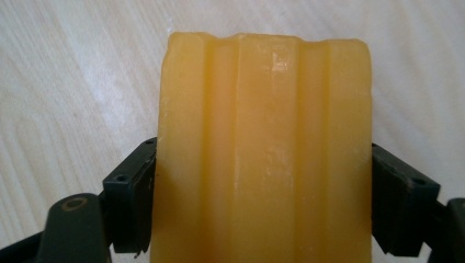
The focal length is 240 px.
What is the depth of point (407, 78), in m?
0.116
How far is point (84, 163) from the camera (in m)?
0.111
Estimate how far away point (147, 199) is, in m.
0.073
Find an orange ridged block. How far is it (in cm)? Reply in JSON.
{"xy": [263, 148], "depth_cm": 7.3}
